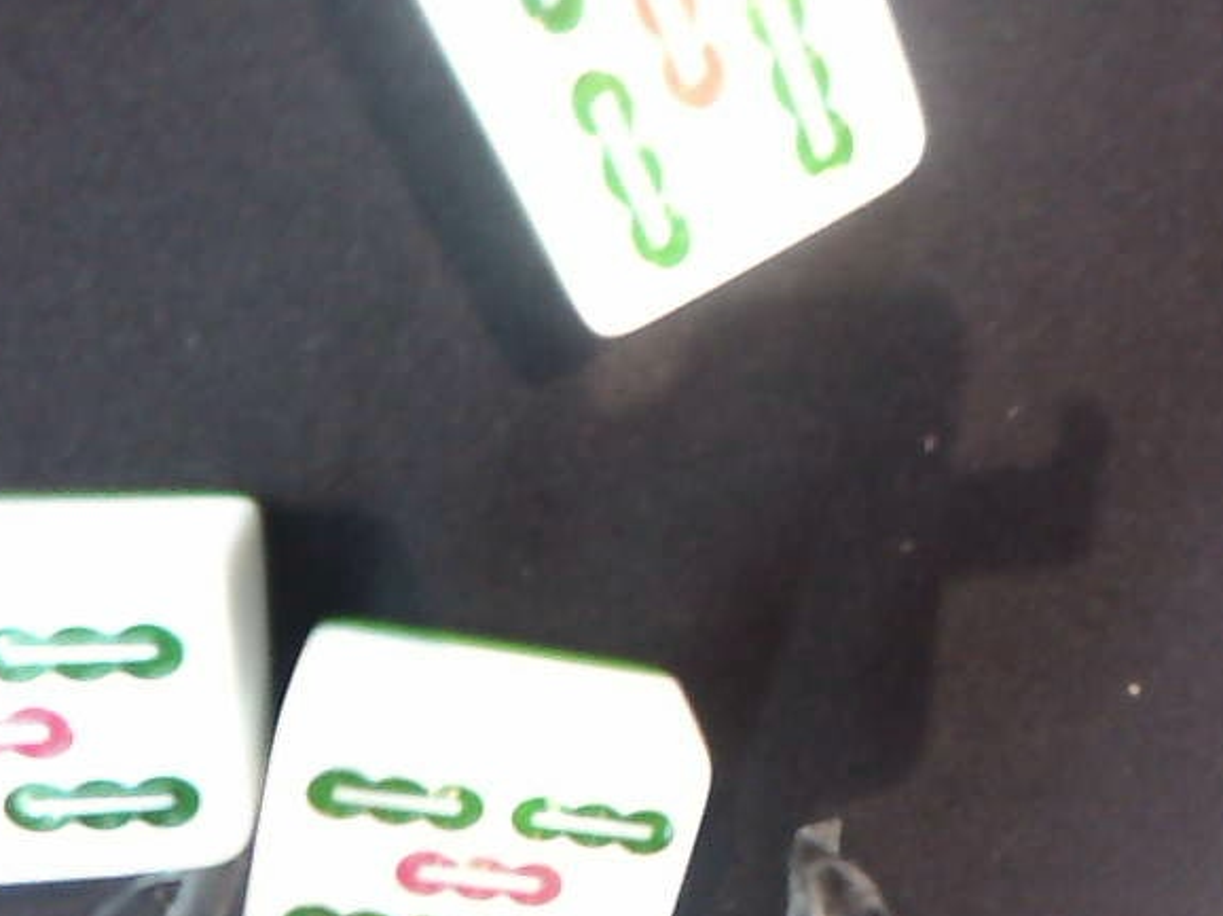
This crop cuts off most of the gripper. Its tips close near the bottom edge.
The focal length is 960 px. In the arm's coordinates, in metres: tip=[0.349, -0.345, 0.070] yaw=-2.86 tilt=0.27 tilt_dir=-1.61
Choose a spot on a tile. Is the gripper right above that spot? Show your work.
Tile: at (470, 828)
Spot straight below the gripper: (502, 829)
Gap right in the picture ≈ -0.003 m
Gap up in the picture ≈ 0.001 m
Picture right, in the arm's axes = (cos(yaw), sin(yaw)) = (cos(-2.86), sin(-2.86)) = (-0.961, -0.278)
Picture up, in the arm's axes = (-sin(yaw), cos(yaw)) = (0.278, -0.961)
Move = gap right × picture right + gap up × picture up = -0.003 × (-0.961, -0.278) + 0.001 × (0.278, -0.961) = (0.003, 0.000) m
Goal = tip + move = (0.349, -0.345) + (0.003, 0.000) = (0.352, -0.345) m
Distance to move = √(0.003² + 0.000²) = 0.003 m
Lined up (within 0.02 m)? 0.003 < 0.02, so yes
